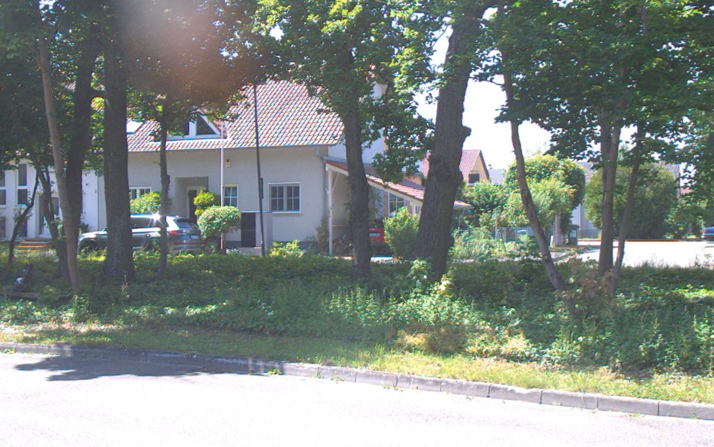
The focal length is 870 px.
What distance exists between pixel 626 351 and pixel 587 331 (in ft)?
2.41

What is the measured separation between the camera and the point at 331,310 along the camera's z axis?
12127 mm

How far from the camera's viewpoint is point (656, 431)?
657cm

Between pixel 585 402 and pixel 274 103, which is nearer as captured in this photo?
pixel 585 402

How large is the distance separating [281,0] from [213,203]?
2591cm

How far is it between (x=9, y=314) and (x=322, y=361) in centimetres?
624

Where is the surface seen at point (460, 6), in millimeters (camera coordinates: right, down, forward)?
(1163, -2324, 9816)

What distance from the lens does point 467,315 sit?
1108 centimetres

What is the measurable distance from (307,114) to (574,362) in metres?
28.5

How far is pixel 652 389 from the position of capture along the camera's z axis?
299 inches

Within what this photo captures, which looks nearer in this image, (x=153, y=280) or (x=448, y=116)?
(x=448, y=116)

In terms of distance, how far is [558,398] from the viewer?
7817 millimetres

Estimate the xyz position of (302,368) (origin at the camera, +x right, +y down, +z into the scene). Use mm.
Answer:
(-590, 1498, 9466)

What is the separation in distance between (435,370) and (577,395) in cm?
156

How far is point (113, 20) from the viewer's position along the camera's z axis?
12.7 metres

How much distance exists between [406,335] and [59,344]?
15.0ft

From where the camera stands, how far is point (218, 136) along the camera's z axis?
120ft

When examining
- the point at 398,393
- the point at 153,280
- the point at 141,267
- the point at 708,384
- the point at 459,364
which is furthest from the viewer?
the point at 141,267

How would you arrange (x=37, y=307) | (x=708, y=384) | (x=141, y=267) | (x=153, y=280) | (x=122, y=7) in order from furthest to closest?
(x=141, y=267) > (x=153, y=280) > (x=37, y=307) > (x=122, y=7) > (x=708, y=384)

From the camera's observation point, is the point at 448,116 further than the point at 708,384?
Yes

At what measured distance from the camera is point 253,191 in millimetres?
36021

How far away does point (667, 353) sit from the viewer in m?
8.48

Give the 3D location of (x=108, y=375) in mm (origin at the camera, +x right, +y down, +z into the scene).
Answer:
(-2677, 1555, 9388)
